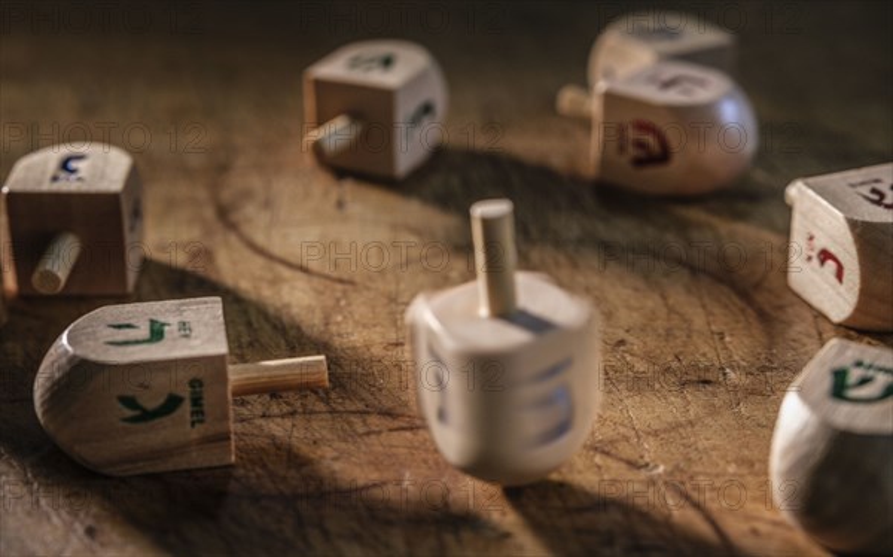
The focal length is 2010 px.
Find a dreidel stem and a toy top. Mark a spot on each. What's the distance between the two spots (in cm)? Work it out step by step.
Dreidel stem: at (494, 256), depth ≈ 29.7 cm
Toy top: at (505, 328), depth ≈ 29.6 cm
Gap across the image ≈ 1.1 cm
Depth gap = 29.7 − 29.6 = 0.1 cm
Distance = √(gap across the image² + depth gap²) = √(1.1² + 0.1²) = 1.1 cm
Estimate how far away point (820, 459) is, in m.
0.290
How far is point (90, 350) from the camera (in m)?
0.313
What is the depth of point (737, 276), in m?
0.386
